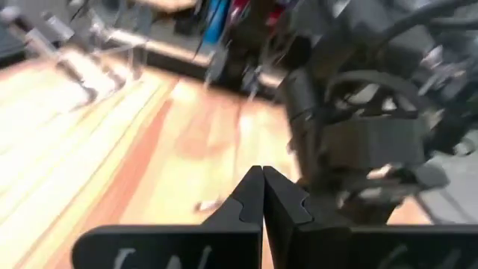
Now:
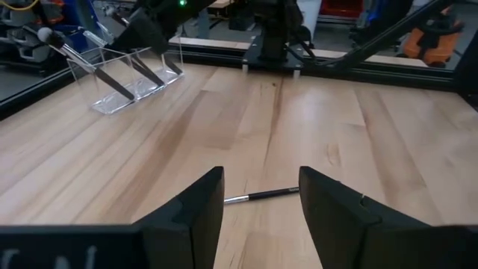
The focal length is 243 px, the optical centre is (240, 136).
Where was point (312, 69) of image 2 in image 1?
[264, 92]
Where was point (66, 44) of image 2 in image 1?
[35, 29]
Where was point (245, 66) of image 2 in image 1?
[207, 80]
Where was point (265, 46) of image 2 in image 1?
[227, 66]
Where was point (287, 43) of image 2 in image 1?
[245, 70]
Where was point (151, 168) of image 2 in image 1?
[128, 173]
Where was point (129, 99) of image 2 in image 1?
[89, 96]
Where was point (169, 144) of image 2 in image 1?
[143, 149]
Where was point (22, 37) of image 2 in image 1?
out of view
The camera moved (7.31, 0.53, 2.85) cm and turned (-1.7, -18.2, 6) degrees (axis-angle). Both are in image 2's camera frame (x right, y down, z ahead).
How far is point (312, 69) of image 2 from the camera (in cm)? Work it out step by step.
Same point in image 1: (264, 92)
Lens distortion: small
With the camera's turn undone = (264, 92) rotated by (1.7, 18.2, -6) degrees = (342, 74)
Parallax in x = 342 - 312 = 30 px
Pixels from centre = 342 - 240 = 102 px
Depth = (focal length * move right - pixels from centre * move ahead) / parallax = (243 * 7.31 - 102 * 2.85) / 30 = (1776.33 - 290.7) / 30 = 1485.63 / 30 = 49.5 cm
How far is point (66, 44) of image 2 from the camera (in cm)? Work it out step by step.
Same point in image 1: (35, 29)
Lens distortion: small
With the camera's turn undone = (35, 29) rotated by (1.7, 18.2, -6) degrees = (133, 55)
Parallax in x = 133 - 66 = 67 px
Pixels from centre = 133 - 240 = -107 px
Depth = (focal length * move right - pixels from centre * move ahead) / parallax = (243 * 7.31 - (-107) * 2.85) / 67 = (1776.33 - (-304.95)) / 67 = 2081.28 / 67 = 31.1 cm
